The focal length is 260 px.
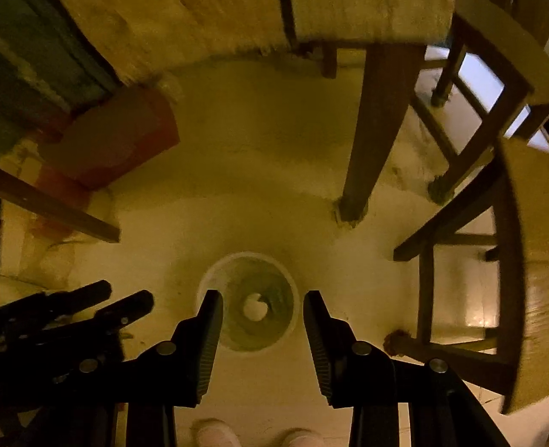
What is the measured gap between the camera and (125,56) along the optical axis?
0.133m

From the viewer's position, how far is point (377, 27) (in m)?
0.128

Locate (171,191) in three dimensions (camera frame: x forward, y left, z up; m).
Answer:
(0.691, 0.289, 0.092)

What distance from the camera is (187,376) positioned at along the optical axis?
0.214 feet

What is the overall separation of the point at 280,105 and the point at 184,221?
44.1 cm

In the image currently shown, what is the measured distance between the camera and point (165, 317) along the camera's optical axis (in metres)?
0.581

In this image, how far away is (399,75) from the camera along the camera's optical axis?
19.7cm

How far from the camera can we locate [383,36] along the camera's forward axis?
0.135m

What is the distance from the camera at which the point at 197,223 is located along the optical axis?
2.123 feet

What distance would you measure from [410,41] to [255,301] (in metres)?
0.501

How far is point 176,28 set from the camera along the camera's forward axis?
123 mm

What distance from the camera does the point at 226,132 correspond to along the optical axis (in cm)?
72.9

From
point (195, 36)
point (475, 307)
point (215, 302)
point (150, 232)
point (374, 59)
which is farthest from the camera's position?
point (150, 232)

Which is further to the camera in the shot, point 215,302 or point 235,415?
point 235,415

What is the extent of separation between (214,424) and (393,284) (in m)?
0.546

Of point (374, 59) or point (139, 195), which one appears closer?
point (374, 59)

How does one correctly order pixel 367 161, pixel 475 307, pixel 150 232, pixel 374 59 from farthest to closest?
1. pixel 150 232
2. pixel 475 307
3. pixel 367 161
4. pixel 374 59

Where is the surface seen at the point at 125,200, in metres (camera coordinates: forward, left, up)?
(0.709, 0.455, 0.075)

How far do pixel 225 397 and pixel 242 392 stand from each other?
47 millimetres

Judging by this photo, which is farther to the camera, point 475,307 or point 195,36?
point 475,307

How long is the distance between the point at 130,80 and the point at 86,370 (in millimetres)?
191

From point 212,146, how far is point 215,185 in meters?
0.130

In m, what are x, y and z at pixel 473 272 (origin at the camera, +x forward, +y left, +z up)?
(0.520, -0.513, -0.117)
